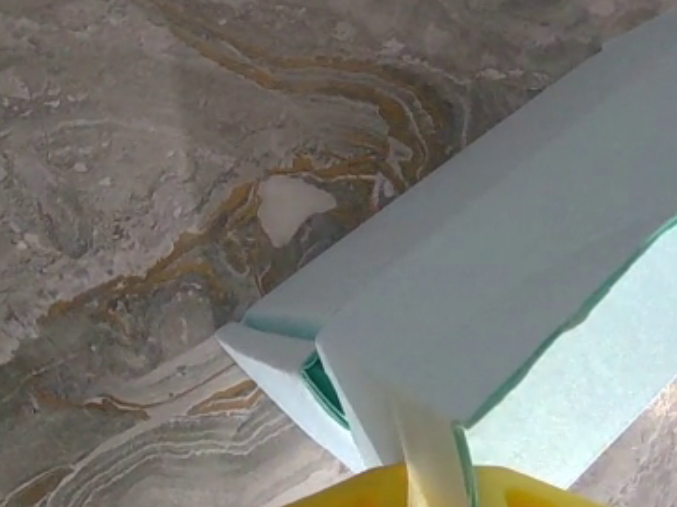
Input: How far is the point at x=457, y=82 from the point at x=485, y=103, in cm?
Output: 1.1 centimeters
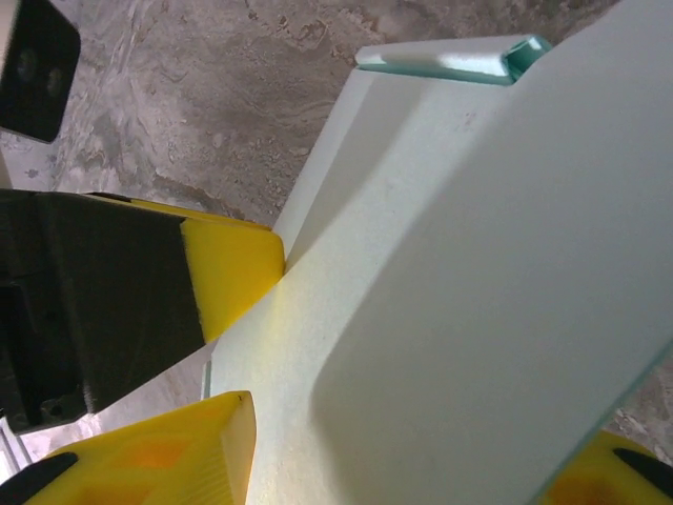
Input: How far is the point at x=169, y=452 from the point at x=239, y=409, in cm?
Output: 1.5 centimeters
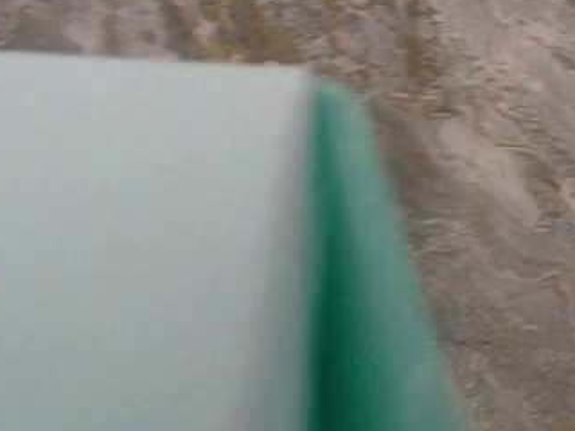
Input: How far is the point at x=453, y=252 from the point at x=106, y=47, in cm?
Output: 11.4 centimeters
